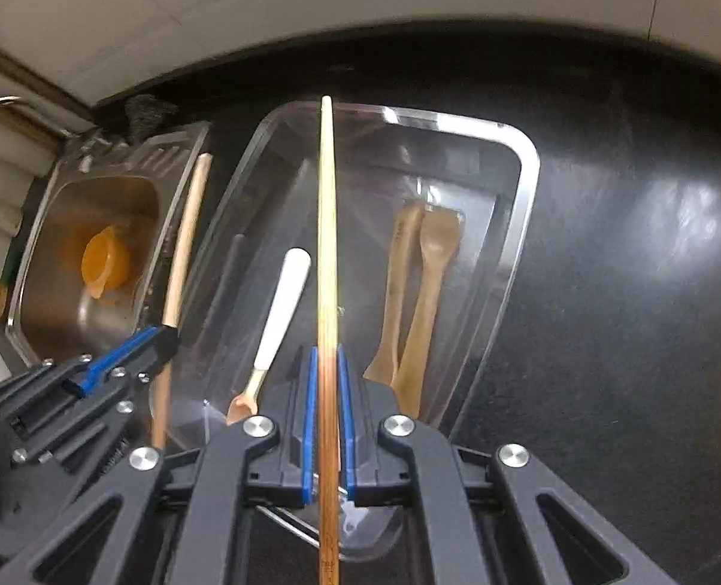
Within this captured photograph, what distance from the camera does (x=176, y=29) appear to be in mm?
290

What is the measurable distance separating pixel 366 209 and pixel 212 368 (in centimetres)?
17.8

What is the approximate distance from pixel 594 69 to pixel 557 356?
239mm

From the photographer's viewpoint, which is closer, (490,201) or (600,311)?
(600,311)

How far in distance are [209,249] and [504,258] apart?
0.204 meters

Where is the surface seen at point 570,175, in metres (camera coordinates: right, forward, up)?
(0.154, 0.225, 0.080)

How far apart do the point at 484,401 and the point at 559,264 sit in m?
0.101

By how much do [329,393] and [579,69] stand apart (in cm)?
31.8

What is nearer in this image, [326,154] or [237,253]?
[326,154]

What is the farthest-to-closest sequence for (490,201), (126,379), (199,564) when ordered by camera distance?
1. (490,201)
2. (126,379)
3. (199,564)

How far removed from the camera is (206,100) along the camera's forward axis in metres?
0.381

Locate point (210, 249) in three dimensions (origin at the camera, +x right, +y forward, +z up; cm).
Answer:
(-11.2, 25.8, 3.1)

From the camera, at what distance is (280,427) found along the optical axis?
8.4cm

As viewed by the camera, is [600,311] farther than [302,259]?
No

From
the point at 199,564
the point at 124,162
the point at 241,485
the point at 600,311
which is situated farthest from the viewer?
the point at 124,162

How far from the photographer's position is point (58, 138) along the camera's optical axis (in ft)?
1.811

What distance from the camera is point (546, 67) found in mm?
243

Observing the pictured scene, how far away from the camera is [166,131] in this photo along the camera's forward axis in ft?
1.255

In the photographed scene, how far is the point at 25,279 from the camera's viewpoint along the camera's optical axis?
490 mm

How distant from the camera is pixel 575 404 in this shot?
0.641 feet

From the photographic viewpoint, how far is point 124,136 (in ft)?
1.304

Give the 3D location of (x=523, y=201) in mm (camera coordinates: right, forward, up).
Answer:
(93, 188, 49)

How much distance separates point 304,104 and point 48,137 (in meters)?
0.725
